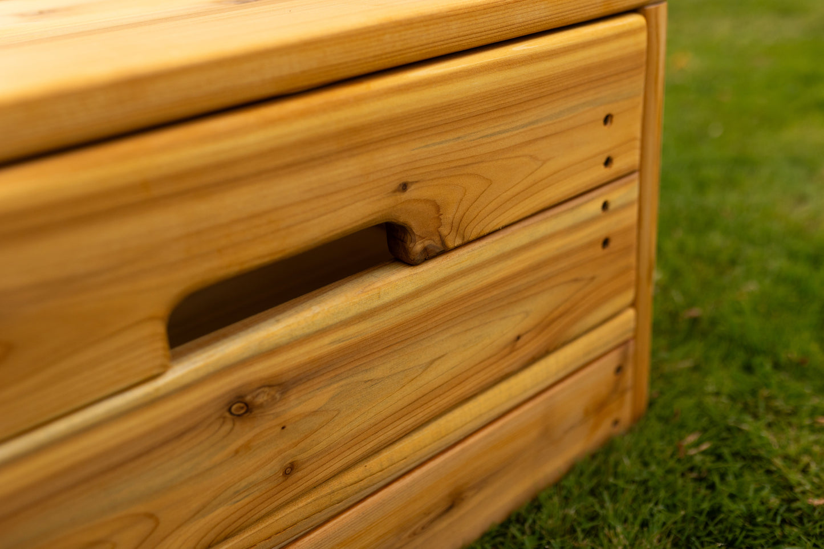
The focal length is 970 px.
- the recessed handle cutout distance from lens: 428 mm.
